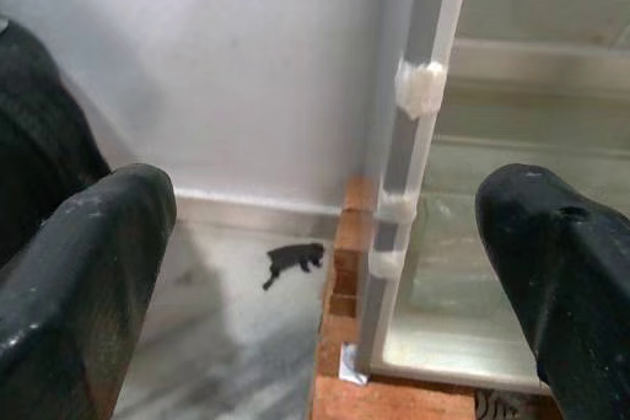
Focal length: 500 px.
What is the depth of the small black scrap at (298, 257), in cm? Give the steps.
True size ≈ 12.9 cm
Endpoints: (269, 270), (323, 247)
Size in pixels = sqrt((323 - 269)^2 + (270 - 247)^2) = 59 px
Depth = focal length * true size / size in pixels = 500 * 12.9 / 59 = 109.3 cm
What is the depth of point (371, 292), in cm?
55.6
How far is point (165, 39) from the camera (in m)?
0.892
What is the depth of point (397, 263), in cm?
51.1
